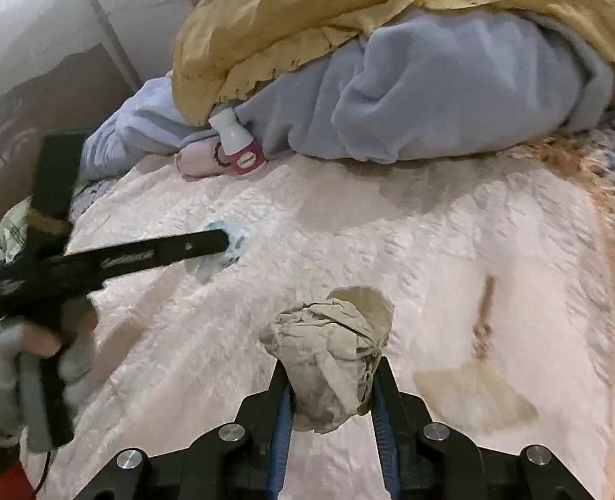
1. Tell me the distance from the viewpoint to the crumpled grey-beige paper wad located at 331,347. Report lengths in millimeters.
That's 98 millimeters.
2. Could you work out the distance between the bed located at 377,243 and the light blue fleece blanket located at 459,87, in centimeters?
Looks like 15 centimeters.
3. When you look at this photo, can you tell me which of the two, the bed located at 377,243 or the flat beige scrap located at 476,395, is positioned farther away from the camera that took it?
The bed, I'd say.
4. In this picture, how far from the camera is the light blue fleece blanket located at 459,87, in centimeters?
Close to 22 centimeters.
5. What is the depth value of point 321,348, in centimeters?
Maybe 10 centimeters.
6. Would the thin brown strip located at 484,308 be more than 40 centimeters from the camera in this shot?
no
